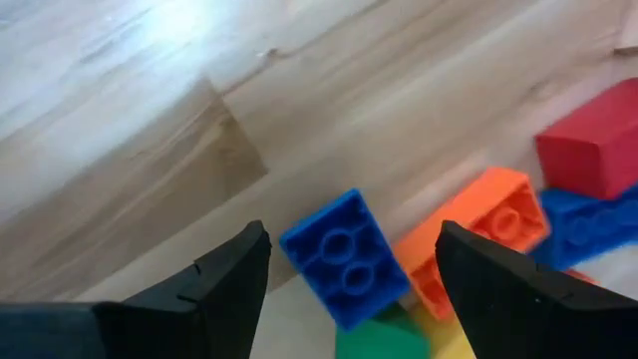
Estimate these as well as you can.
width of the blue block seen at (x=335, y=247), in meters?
0.031 meters.
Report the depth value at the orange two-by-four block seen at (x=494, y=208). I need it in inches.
5.2 inches.
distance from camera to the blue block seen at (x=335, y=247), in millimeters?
114 millimeters.
